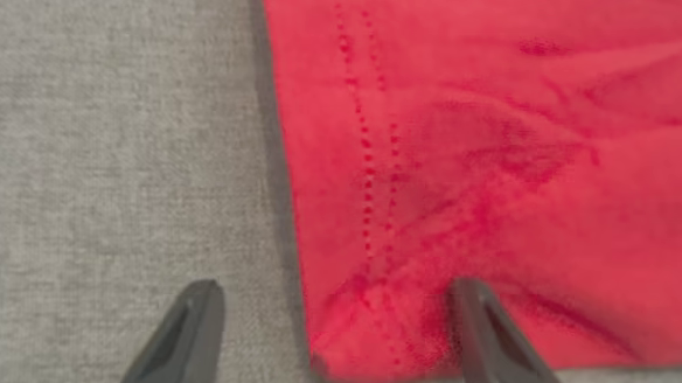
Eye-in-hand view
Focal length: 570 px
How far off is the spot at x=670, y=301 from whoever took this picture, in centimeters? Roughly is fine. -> Close to 11 cm.
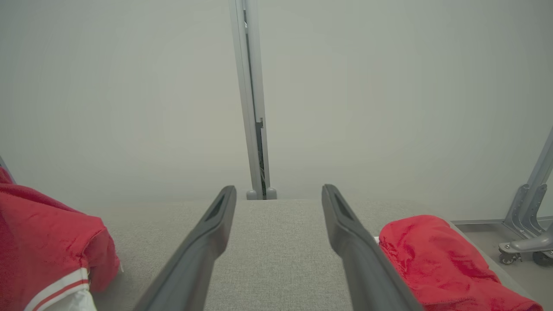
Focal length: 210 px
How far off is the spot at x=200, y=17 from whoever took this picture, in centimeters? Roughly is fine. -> Close to 58 cm.
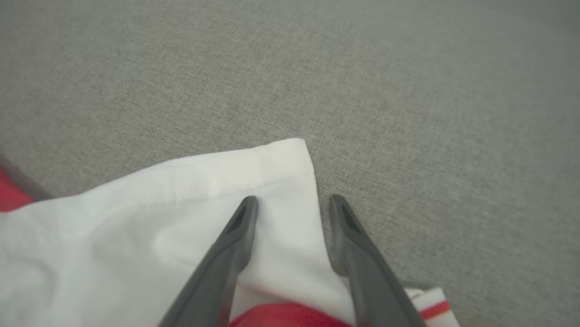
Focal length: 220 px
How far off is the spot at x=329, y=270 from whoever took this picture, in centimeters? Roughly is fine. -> Close to 9 cm.
